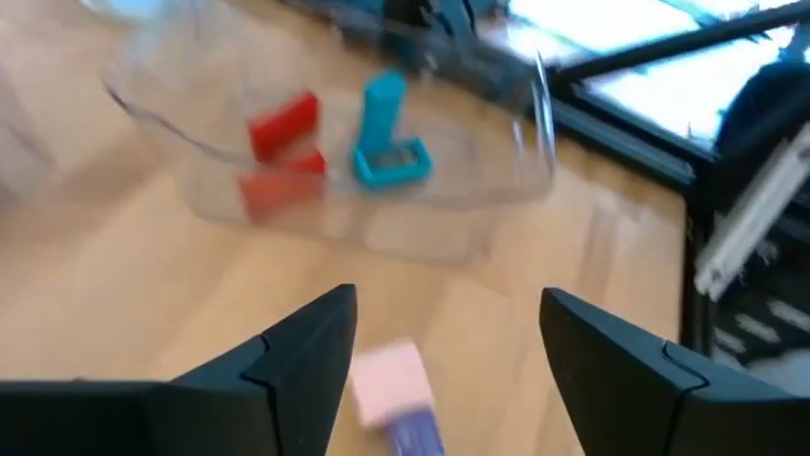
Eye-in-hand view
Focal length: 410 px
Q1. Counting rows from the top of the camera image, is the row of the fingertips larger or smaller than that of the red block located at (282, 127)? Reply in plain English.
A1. The row number is larger for the fingertips.

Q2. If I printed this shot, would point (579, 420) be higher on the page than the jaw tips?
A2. No.

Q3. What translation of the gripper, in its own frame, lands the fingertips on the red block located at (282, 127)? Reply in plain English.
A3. The move that takes the tool tip to the red block located at (282, 127), in its own frame, is 111 mm to the left, 23 mm up and 236 mm forward.

